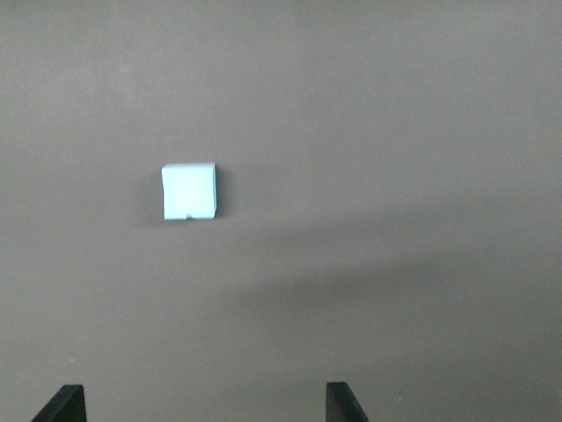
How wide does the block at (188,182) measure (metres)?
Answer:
0.060m
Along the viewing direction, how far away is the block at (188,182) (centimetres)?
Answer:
48.2cm
